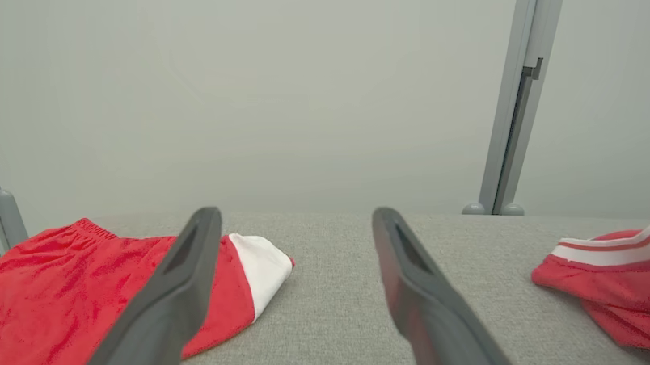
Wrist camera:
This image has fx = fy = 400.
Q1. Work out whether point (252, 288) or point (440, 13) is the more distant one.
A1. point (440, 13)

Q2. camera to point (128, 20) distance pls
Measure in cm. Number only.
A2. 64.0

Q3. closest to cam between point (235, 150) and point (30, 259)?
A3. point (30, 259)

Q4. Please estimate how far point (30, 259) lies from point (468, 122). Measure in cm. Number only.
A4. 63.5

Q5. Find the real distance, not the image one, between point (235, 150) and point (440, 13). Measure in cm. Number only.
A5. 40.8

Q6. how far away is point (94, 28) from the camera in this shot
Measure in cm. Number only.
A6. 64.7

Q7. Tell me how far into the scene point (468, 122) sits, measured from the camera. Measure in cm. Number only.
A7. 68.5

